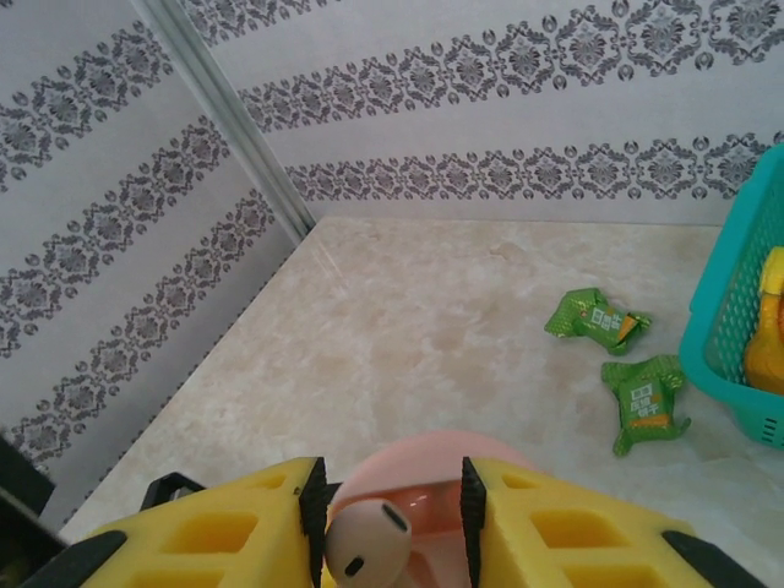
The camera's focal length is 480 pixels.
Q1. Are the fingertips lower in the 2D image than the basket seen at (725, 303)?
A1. yes

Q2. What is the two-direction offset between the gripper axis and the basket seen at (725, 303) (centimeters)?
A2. right 22.9 centimeters, down 7.2 centimeters

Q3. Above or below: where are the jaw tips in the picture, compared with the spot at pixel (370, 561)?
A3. above

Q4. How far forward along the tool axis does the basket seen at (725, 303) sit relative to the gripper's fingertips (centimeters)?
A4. 22.3 centimeters

